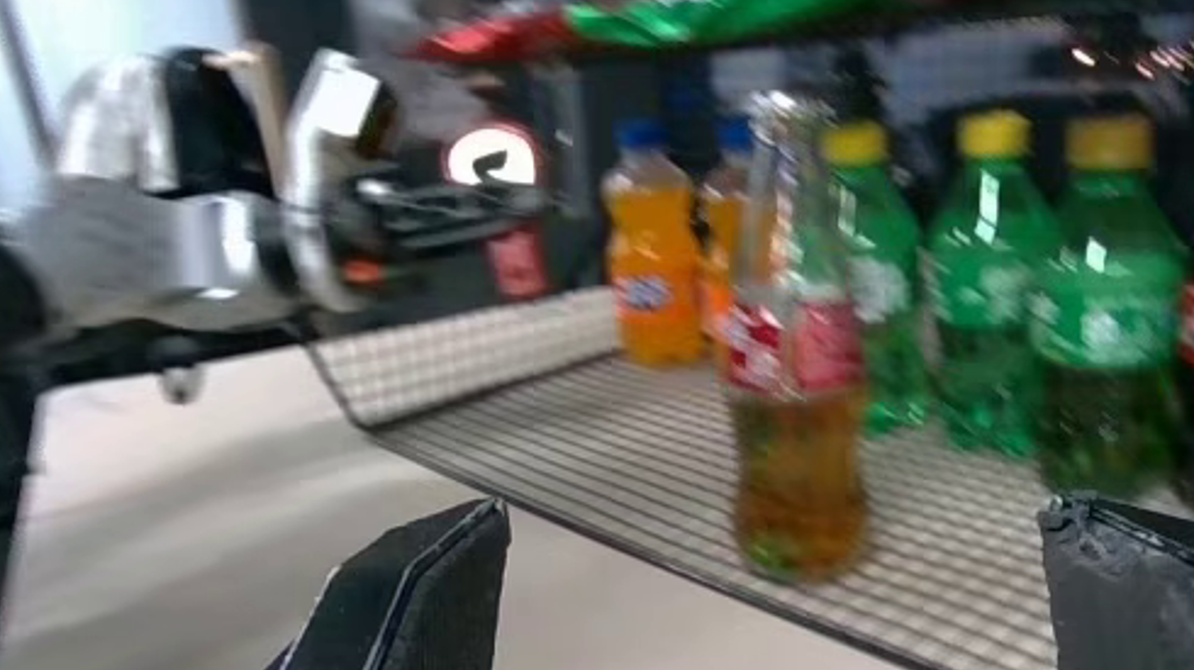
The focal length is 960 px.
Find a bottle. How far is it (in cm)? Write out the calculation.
Pixel: (1105, 305)
Endpoints: (1034, 300), (1175, 308)
Apparent span = sqrt((1175 - 1034)^2 + (308 - 300)^2) = 141 px
Physical span: about 5.4 cm
Depth = focal length * physical span / apparent span = 960 * 5.4 / 141 = 36.8 cm
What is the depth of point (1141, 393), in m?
0.40
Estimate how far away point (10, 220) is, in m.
0.40
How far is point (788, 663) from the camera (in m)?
0.33
